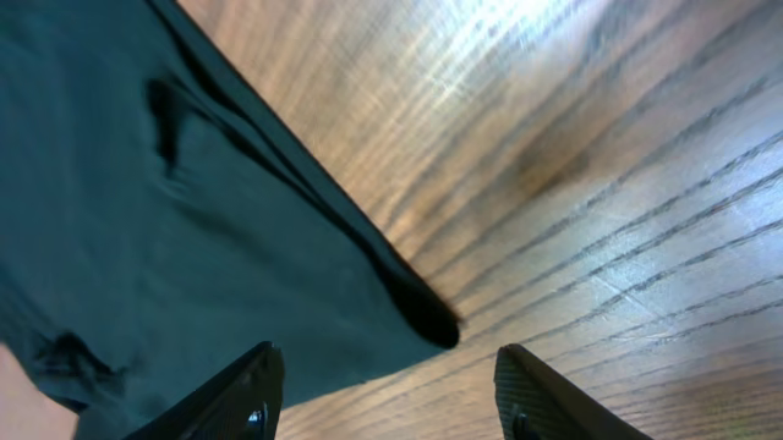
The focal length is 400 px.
The black cloth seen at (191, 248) lies to the gripper's left.
From the lens, the black cloth is about 0.205 meters away.
